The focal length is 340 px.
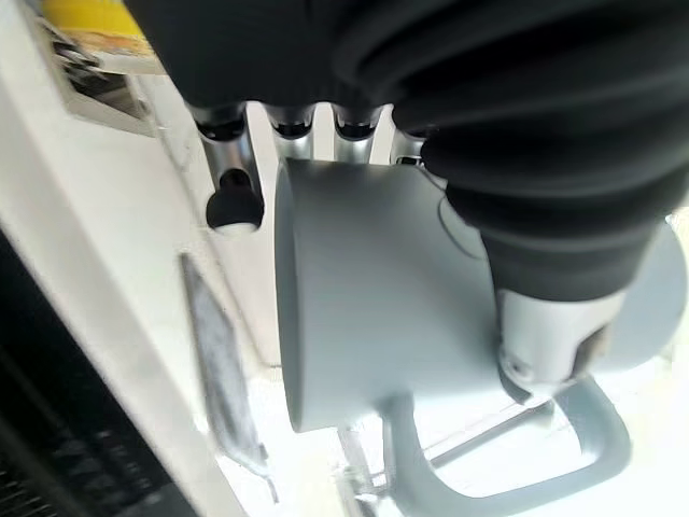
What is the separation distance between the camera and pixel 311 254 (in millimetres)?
85

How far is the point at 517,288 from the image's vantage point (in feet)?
0.22

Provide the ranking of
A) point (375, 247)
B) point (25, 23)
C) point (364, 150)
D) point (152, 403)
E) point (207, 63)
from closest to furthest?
point (207, 63) < point (375, 247) < point (364, 150) < point (25, 23) < point (152, 403)

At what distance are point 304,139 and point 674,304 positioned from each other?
138mm

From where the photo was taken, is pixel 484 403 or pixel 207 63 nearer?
pixel 207 63

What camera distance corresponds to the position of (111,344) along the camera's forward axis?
0.784 ft

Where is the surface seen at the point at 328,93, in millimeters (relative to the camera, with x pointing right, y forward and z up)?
(-5, 73, 41)

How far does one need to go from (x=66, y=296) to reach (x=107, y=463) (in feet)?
0.63

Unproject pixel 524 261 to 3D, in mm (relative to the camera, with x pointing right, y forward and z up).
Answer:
(33, 63, 3)

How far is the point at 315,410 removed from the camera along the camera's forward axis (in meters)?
0.09

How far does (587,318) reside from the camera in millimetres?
67

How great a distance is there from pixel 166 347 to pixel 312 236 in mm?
231

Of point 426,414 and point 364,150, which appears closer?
point 426,414

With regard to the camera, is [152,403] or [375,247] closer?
[375,247]

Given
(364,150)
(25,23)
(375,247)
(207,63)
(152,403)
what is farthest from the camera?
(152,403)

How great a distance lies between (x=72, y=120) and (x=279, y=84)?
0.800ft

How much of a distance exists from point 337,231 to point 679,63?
2.65 inches

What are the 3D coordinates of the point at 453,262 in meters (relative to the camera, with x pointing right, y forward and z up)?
(0.029, 0.092, 0.004)

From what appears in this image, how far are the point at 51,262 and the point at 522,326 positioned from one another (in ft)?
0.88

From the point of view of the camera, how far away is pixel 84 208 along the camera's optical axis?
210 millimetres

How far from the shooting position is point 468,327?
9.0 cm

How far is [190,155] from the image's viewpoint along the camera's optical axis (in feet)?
2.28

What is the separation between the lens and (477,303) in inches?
3.59
